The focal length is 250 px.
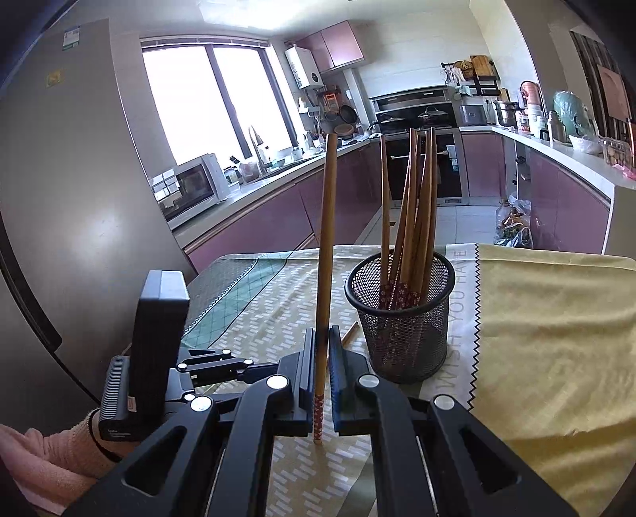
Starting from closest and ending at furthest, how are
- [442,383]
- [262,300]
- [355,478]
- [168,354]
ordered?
[168,354]
[355,478]
[442,383]
[262,300]

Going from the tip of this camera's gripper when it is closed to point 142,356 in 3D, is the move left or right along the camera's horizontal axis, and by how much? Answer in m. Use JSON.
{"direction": "left", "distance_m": 0.095}

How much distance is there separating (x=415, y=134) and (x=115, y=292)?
0.71 metres

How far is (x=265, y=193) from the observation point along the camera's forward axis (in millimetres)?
1055

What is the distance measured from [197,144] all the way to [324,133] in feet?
4.67

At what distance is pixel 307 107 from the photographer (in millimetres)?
2031

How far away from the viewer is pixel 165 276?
0.13 m

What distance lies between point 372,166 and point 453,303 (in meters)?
2.27

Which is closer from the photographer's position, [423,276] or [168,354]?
[168,354]

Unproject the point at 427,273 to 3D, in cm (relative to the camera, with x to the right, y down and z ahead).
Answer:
(8.9, -0.2, 18.9)

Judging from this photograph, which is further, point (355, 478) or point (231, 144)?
point (231, 144)

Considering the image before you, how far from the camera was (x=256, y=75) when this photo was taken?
5.678 feet

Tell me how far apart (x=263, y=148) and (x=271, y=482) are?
189.4 cm

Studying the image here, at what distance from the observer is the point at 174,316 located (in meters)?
0.11

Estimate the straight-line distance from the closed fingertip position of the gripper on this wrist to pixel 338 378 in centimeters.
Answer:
4.8

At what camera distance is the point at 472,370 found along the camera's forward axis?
182 mm

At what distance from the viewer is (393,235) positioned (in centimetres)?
197.1

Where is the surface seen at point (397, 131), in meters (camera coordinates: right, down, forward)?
(0.775, -1.425, 2.022)

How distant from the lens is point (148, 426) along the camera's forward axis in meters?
0.10

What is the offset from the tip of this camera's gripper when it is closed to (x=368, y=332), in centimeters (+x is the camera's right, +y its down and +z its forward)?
(3.9, 1.0, 6.3)

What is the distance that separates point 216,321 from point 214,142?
1.62 meters

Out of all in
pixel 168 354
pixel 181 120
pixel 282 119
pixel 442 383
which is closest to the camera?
pixel 168 354

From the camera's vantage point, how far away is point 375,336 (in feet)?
0.60

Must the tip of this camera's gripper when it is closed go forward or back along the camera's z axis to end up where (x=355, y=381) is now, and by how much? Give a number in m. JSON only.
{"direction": "back", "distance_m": 0.051}

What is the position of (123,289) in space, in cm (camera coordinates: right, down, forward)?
(-51.8, 3.7, 49.3)

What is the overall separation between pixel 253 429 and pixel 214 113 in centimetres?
202.2

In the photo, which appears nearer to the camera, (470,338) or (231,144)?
(470,338)
